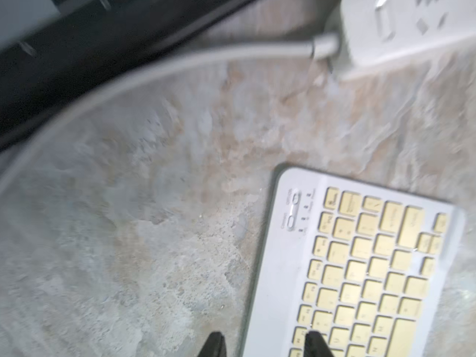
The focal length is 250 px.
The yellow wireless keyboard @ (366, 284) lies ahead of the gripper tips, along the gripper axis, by 8.7 centimeters.
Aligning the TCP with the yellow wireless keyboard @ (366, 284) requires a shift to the right.
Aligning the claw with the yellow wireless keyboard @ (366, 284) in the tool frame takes 8.2 centimeters right and 5.6 centimeters down.
